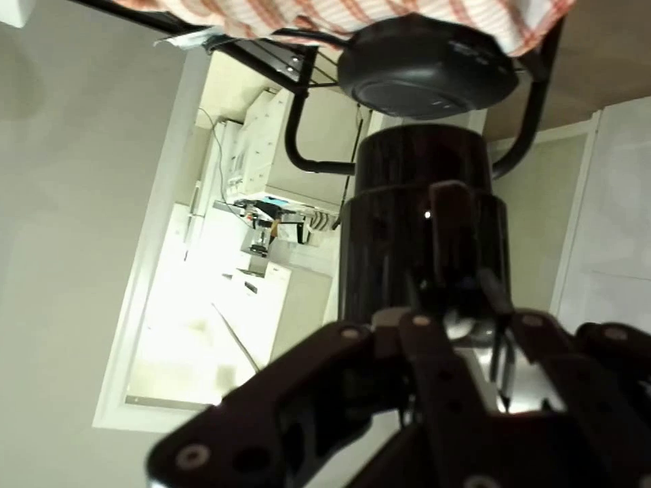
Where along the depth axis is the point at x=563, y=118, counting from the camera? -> Close to 296.4 centimetres.
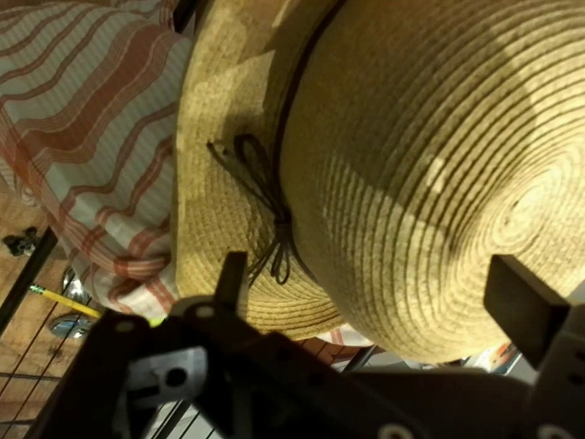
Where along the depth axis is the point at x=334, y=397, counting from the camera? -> Close to 7.8 centimetres.
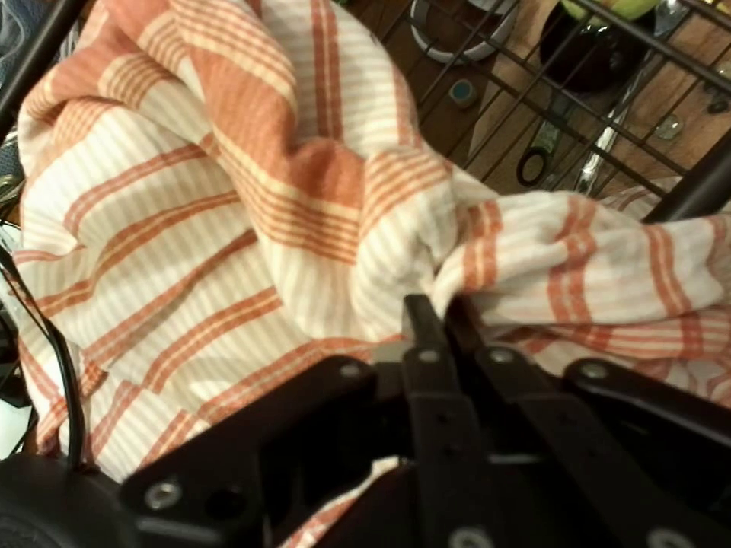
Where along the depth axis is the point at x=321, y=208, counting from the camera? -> Close to 18.4 centimetres.
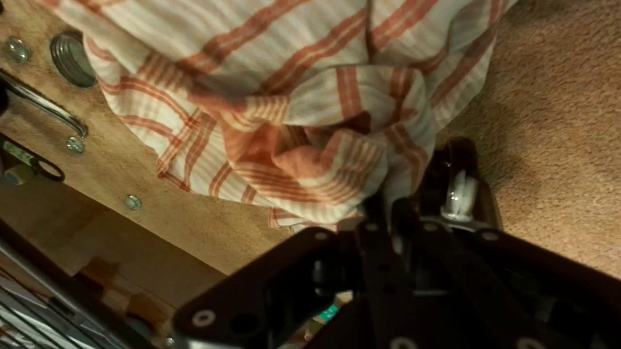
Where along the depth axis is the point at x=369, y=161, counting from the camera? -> Close to 14.8 centimetres.
